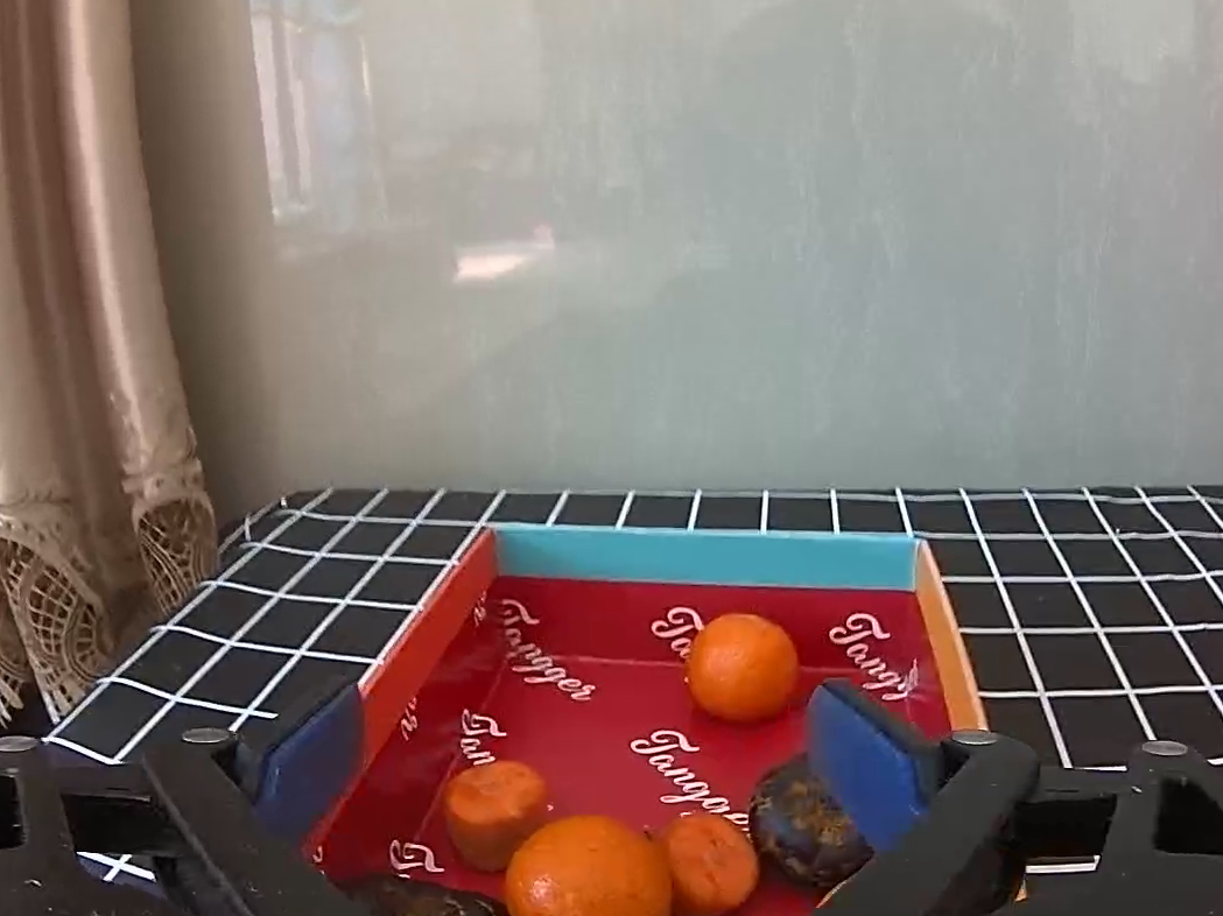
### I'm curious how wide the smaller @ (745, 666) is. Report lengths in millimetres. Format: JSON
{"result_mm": 39}

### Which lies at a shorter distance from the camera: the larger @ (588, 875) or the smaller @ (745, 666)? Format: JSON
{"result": "larger"}

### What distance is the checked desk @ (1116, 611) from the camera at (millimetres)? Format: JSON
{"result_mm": 329}

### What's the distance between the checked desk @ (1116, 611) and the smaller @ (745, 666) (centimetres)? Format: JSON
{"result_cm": 18.7}

